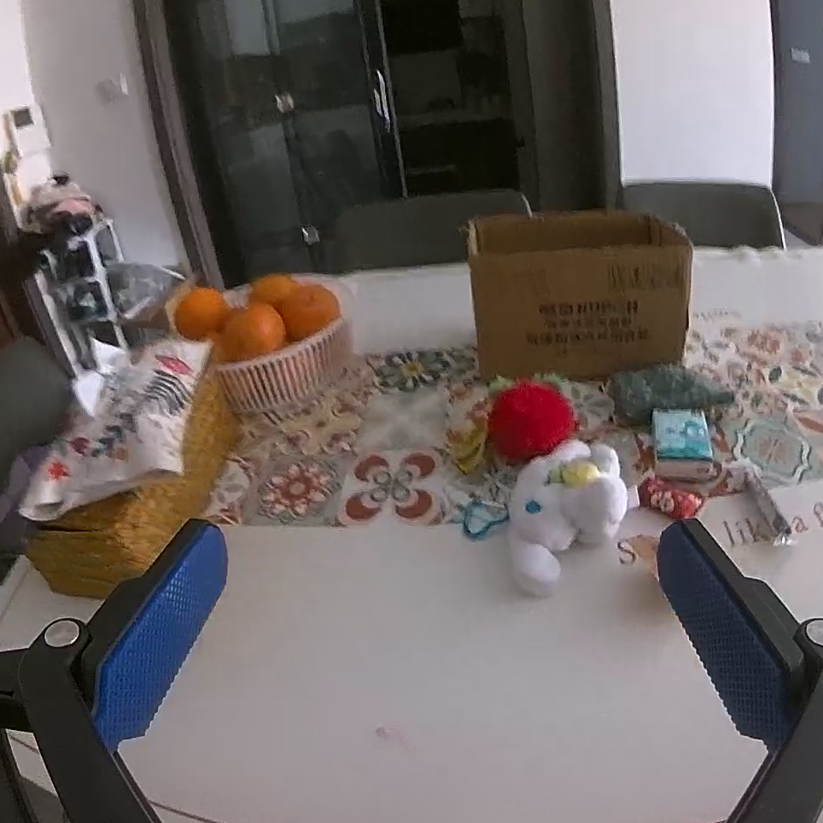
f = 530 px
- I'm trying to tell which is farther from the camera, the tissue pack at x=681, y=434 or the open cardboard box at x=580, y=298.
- I'd go with the open cardboard box.
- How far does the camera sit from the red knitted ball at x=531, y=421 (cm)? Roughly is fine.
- Depth: 44 cm.
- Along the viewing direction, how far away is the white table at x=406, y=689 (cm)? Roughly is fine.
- Depth: 30 cm.
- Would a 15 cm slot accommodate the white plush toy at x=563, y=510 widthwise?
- Yes.
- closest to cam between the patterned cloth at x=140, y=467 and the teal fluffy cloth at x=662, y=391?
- the patterned cloth
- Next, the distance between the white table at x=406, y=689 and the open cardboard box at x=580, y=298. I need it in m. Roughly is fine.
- About 0.39 m, straight-line.
